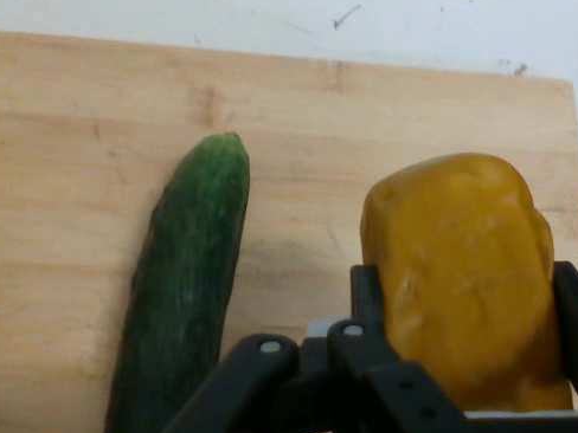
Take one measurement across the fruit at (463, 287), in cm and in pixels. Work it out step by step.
Actual size ≈ 4.4 cm
Edges: (384, 297), (553, 276)
Size in pixels = √((553 − 384)² + (297 − 276)²) = 170 px
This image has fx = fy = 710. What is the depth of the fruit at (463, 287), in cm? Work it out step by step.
Depth = focal length × actual size ÷ size in pixels = 710 × 4.4 ÷ 170 = 18.4 cm
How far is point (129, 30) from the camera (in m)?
0.386
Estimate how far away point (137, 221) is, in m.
0.323
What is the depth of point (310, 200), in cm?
33.9
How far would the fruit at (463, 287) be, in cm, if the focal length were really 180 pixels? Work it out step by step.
Depth = focal length × actual size ÷ size in pixels = 180 × 4.4 ÷ 170 = 4.7 cm
